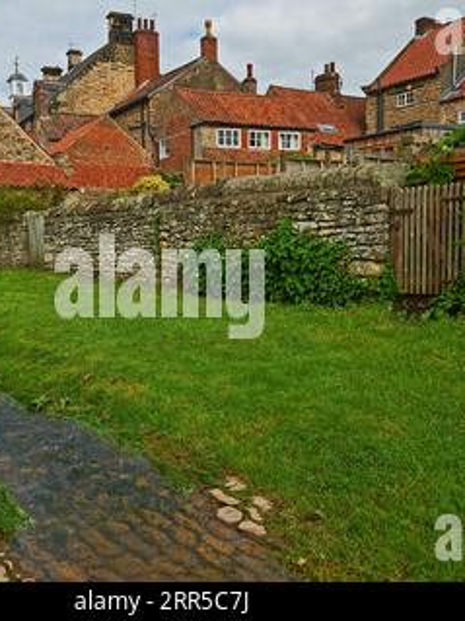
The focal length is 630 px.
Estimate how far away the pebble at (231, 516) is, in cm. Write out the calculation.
Endpoints: (216, 512), (242, 518)
True size ≈ 21.2 cm
Size in the image = √((242 - 216)² + (518 - 512)²) = 27 px
Depth = focal length × true size / size in the image = 630 × 21.2 / 27 = 494.7 cm
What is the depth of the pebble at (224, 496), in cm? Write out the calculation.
Endpoints: (210, 489), (237, 505)
True size ≈ 26.2 cm
Size in the image = √((237 - 210)² + (505 - 489)²) = 31 px
Depth = focal length × true size / size in the image = 630 × 26.2 / 31 = 532.5 cm
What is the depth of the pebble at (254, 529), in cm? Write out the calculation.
Endpoints: (239, 522), (266, 533)
True size ≈ 21.9 cm
Size in the image = √((266 - 239)² + (533 - 522)²) = 29 px
Depth = focal length × true size / size in the image = 630 × 21.9 / 29 = 475.8 cm
